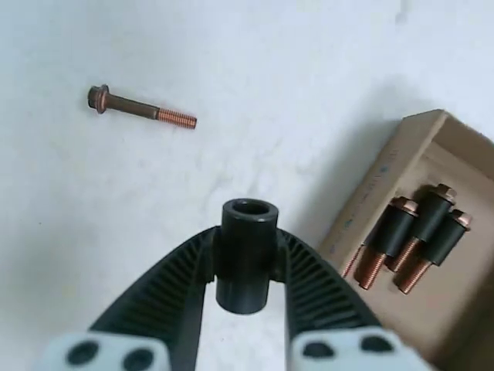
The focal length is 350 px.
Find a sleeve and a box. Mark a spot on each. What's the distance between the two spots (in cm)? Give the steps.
Sleeve: at (247, 267), depth ≈ 12.2 cm
Box: at (370, 182), depth ≈ 24.4 cm
Gap in the image plane ≈ 9.0 cm
Depth gap = 24.4 − 12.2 = 12.2 cm
Distance = √(gap in the image plane² + depth gap²) = √(9.0² + 12.2²) = 15.2 cm
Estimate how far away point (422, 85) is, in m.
0.256
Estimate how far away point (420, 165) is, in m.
0.261
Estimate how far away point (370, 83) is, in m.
0.254
